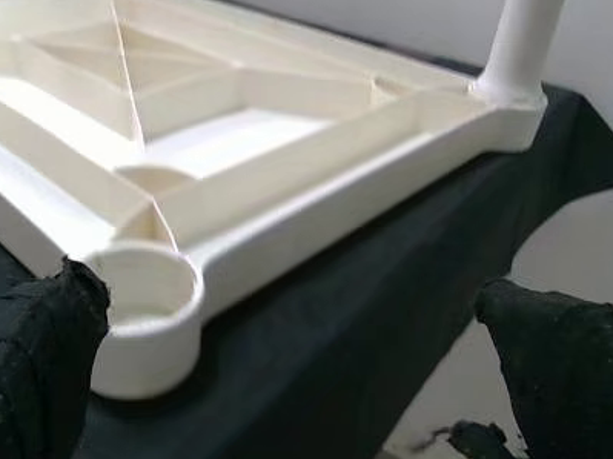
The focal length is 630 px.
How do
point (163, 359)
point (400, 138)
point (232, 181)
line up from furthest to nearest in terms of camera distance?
point (400, 138), point (232, 181), point (163, 359)

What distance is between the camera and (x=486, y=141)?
0.47 meters

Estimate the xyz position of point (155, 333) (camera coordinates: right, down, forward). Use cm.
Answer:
(-5.4, 3.8, 22.3)

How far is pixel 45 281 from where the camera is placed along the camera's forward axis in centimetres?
8.7

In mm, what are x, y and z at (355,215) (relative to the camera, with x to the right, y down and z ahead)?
(26, -8, 346)

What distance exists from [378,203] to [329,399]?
12.1 centimetres

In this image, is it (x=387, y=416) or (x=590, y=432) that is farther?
(x=387, y=416)

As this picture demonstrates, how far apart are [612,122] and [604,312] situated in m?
0.62

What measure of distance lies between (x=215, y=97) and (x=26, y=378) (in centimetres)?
42.3

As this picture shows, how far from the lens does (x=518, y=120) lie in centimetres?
47.8

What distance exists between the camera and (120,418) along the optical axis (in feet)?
0.76

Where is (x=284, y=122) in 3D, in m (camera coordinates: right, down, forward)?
(-0.017, -0.084, 0.484)

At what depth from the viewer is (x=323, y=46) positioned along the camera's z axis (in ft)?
1.85

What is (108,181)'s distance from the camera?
315 mm

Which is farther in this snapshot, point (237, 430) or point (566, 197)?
point (566, 197)

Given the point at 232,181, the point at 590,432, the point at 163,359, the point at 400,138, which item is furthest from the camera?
the point at 400,138

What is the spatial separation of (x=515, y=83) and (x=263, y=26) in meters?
0.25

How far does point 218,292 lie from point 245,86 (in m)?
0.26

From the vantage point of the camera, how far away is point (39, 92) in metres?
0.47

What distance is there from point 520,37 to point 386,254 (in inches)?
8.80

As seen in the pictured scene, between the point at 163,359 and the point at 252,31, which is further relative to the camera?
the point at 252,31

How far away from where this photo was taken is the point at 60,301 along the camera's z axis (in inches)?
3.32

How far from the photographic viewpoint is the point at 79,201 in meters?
0.34
